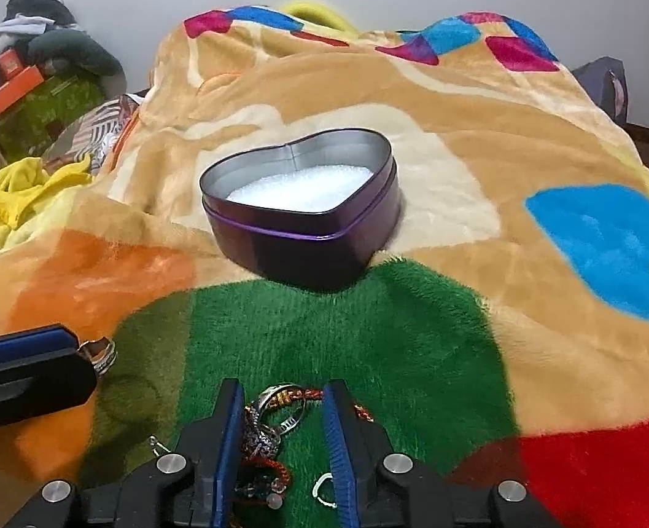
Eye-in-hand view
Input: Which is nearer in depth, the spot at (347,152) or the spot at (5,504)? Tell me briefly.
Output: The spot at (5,504) sits closer.
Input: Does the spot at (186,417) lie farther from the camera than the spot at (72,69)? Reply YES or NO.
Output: NO.
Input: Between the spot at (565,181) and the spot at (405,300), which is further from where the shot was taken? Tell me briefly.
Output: The farther one is the spot at (565,181).
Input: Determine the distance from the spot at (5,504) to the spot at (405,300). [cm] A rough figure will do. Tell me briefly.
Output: Straight line: 17cm.
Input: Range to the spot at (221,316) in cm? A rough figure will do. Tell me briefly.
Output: 16cm, roughly.
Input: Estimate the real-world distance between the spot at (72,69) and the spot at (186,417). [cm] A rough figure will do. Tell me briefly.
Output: Estimated: 183cm.
